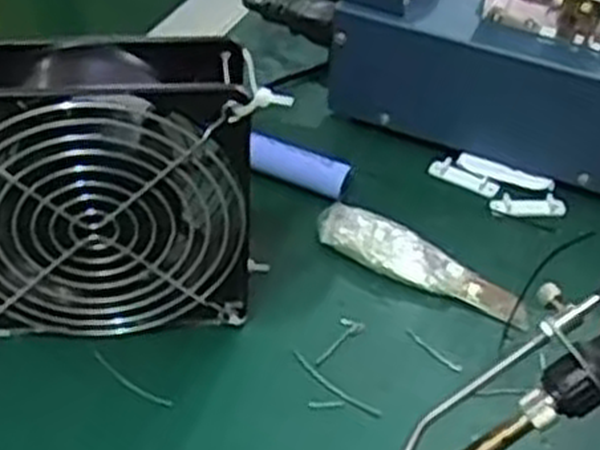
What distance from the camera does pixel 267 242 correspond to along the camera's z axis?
46.5 cm

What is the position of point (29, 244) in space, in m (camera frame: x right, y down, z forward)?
(-0.104, 0.008, 0.379)

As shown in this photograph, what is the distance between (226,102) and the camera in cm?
35.2

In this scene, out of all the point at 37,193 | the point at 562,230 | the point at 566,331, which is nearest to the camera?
the point at 566,331

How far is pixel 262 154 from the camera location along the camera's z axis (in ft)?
1.63

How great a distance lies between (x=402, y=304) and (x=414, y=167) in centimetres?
10.0

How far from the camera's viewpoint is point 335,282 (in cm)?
45.0

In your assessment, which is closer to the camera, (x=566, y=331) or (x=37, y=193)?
(x=566, y=331)

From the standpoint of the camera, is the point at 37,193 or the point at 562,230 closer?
the point at 37,193

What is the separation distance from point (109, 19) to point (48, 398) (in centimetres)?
88.4

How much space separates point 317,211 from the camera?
0.48 metres

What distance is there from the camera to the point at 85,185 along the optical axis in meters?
0.37

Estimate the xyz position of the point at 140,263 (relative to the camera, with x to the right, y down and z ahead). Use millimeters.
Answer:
(-64, 15, 391)

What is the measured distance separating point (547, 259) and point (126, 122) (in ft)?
0.72

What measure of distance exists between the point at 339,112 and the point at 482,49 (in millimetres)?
93

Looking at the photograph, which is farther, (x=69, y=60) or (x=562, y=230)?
(x=562, y=230)

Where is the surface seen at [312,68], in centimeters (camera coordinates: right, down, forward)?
(0.7, -9.0, 56.4)

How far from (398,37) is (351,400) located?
0.20m

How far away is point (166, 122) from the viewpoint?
0.35 m

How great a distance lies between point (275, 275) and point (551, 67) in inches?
6.53

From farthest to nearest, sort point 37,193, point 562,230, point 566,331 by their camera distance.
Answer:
point 562,230
point 37,193
point 566,331

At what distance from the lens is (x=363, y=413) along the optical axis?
1.294 ft

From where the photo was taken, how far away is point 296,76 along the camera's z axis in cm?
57.1
